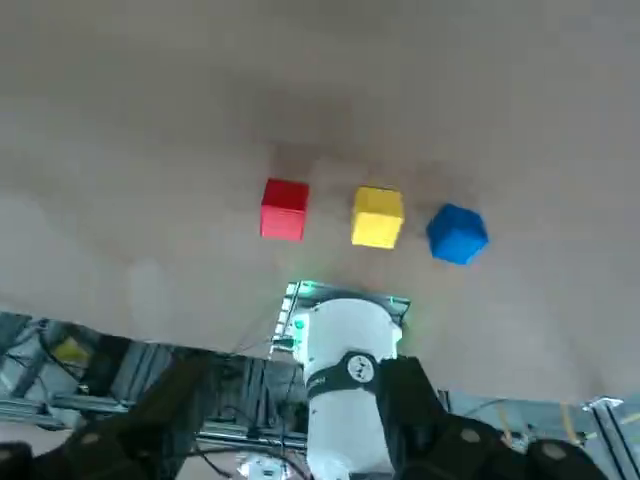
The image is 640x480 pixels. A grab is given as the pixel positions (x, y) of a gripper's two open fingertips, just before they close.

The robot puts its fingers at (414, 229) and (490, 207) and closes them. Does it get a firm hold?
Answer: No

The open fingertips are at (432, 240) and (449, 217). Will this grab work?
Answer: No

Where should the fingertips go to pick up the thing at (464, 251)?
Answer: [[419, 243], [493, 224]]

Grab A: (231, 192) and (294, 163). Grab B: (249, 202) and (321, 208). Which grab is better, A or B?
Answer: B

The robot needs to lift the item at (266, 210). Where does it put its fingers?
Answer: [[254, 203], [314, 211]]

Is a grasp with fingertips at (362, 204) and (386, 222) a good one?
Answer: No

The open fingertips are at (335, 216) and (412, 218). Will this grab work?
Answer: Yes

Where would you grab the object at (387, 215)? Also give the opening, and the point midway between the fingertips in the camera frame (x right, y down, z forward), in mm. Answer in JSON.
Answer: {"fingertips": [[346, 193], [401, 232]], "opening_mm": 90, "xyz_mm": [60, -35, 445]}

